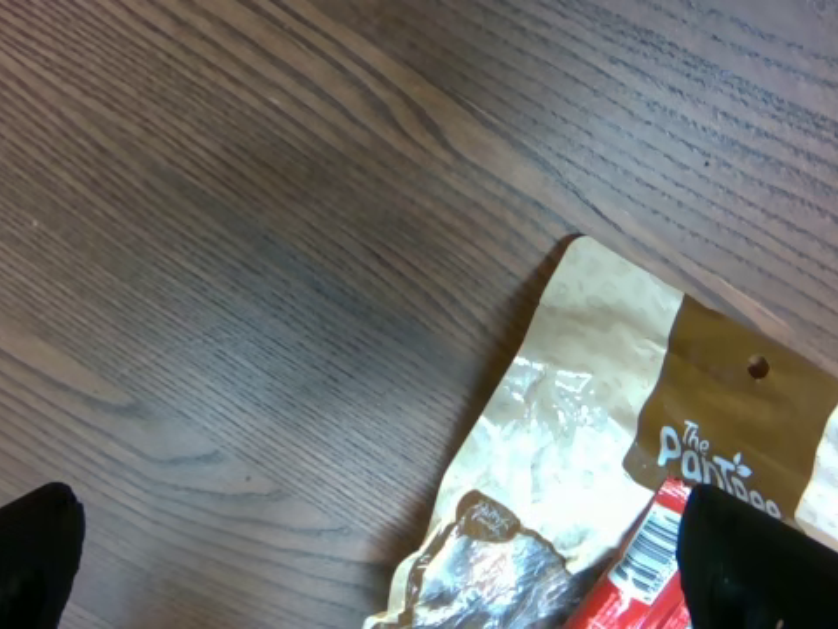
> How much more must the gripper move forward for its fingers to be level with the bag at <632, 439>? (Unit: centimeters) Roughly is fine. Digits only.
8
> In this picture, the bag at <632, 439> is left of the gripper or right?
right
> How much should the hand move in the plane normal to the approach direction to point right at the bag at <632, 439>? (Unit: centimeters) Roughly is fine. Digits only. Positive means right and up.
[9, -5]
